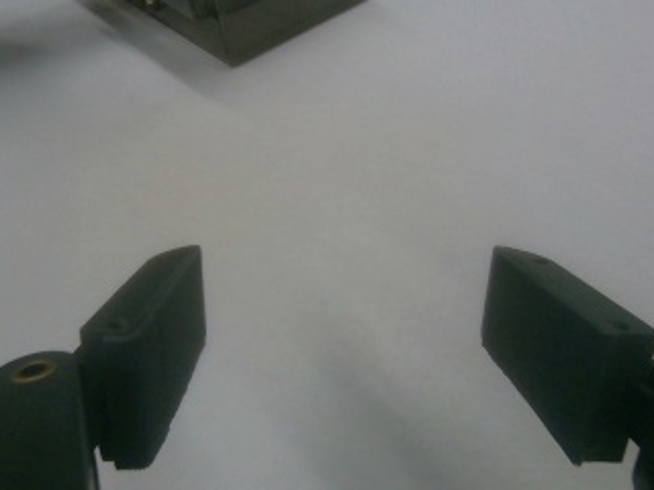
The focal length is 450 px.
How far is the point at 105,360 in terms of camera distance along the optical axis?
0.06 meters

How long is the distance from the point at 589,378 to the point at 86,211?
230 millimetres

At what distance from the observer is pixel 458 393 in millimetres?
156

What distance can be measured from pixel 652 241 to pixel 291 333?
153 mm

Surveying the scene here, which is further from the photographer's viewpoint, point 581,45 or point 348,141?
point 581,45

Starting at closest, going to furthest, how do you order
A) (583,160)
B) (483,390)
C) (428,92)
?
(483,390)
(583,160)
(428,92)

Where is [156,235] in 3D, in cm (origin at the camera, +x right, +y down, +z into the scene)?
(-8.3, -0.4, 21.1)

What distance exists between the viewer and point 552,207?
20.4 cm

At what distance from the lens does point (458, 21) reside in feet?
1.03

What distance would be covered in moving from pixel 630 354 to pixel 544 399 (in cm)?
2.0

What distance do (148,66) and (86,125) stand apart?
0.227 feet

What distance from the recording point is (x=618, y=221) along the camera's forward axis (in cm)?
19.7

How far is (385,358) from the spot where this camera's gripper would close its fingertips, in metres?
0.07

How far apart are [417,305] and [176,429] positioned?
101 millimetres

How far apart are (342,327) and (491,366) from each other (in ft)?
0.18

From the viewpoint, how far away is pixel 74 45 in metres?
0.34

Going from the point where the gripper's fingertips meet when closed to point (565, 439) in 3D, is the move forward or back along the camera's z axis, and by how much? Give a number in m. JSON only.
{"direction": "back", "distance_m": 0.035}

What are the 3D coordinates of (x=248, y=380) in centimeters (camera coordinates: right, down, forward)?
(-2.9, 5.0, 16.3)

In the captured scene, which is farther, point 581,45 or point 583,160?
point 581,45

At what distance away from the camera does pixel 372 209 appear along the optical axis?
211 mm

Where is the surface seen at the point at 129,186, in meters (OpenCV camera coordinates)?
(-0.106, -0.031, 0.234)

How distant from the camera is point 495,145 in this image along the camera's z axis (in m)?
0.23

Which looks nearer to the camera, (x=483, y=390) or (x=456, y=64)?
(x=483, y=390)

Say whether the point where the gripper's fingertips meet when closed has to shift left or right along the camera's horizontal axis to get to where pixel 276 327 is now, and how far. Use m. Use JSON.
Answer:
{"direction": "left", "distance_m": 0.023}

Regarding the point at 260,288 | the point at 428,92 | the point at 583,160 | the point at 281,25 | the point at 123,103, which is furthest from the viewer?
the point at 281,25

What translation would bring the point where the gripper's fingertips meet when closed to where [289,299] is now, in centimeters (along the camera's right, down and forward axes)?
(-1.9, 1.6, 7.1)

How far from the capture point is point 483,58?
0.28m
